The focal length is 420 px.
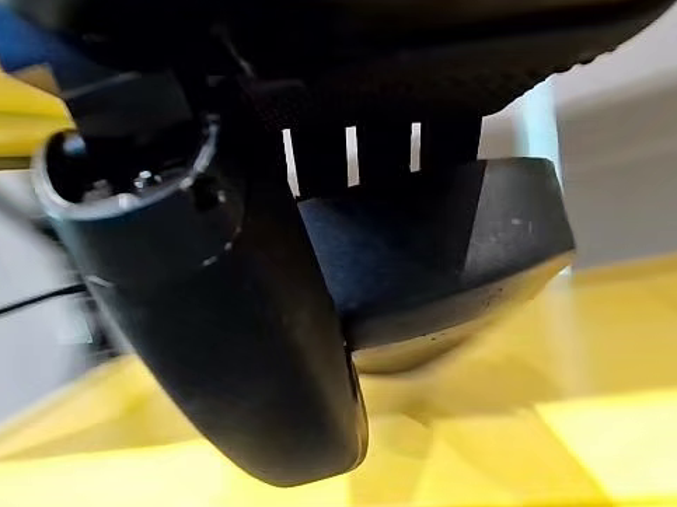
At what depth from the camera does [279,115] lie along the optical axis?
0.068 m

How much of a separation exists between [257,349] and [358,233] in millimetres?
31

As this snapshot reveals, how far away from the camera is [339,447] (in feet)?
0.257

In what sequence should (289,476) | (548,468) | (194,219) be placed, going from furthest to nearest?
(548,468), (289,476), (194,219)

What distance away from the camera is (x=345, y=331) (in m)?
0.079

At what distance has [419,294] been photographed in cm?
8.0

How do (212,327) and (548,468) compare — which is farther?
(548,468)

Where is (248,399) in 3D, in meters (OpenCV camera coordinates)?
(-0.015, 0.025, 0.070)

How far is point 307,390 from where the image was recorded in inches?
2.78

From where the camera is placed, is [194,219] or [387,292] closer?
[194,219]

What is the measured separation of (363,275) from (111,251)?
4.3cm

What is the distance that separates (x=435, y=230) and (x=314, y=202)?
25 mm

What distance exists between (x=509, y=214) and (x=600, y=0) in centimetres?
4.1

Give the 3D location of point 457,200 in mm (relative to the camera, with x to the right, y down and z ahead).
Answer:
(24, -10, 84)

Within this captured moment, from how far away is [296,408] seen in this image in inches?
2.82

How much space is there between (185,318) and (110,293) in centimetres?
1.1

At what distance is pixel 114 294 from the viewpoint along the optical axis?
0.199ft

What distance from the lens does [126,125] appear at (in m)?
0.059

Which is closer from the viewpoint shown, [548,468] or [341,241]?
[341,241]

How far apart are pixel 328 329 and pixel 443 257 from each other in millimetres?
27

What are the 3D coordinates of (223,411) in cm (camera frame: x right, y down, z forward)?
(-1.9, 2.7, 7.0)

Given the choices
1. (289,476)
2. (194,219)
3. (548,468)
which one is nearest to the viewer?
(194,219)

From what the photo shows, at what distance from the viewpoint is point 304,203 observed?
0.089 meters
